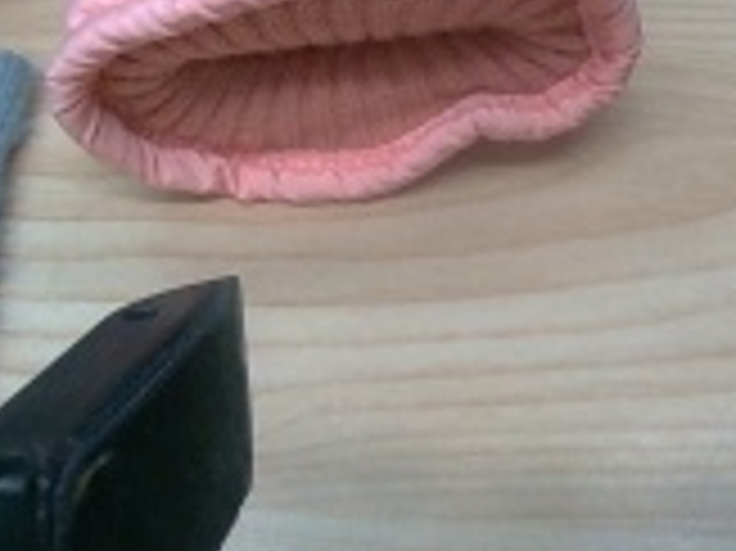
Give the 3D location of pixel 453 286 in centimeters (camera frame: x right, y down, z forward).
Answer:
(1.5, 0.2, 17.3)

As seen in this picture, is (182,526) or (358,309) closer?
(182,526)

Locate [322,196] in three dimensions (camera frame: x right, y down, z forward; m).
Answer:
(-0.008, -0.015, 0.189)

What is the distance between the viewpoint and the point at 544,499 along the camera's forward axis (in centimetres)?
14.4

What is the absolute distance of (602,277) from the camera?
17.0cm

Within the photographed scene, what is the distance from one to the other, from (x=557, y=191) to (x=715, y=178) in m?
0.031

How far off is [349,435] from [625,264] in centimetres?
5.8

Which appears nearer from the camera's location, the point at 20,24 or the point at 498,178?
the point at 498,178

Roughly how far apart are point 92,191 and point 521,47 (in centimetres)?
8.7

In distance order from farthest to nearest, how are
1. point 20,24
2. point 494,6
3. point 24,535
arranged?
point 20,24 > point 494,6 > point 24,535

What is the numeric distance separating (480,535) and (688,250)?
0.066 metres

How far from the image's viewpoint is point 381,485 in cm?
15.0

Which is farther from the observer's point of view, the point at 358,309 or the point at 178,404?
the point at 358,309

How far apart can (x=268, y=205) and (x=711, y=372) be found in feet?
0.288

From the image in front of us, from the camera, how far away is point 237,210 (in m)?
0.192

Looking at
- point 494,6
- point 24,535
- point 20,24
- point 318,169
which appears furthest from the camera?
point 20,24

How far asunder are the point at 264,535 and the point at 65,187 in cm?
8.8

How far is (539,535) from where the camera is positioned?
0.141 meters

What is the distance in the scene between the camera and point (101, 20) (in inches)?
6.36

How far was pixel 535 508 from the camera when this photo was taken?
0.144m

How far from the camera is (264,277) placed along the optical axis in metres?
0.181

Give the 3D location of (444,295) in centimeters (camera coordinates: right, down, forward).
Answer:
(1.4, 0.4, 17.2)

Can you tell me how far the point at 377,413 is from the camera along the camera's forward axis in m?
0.158
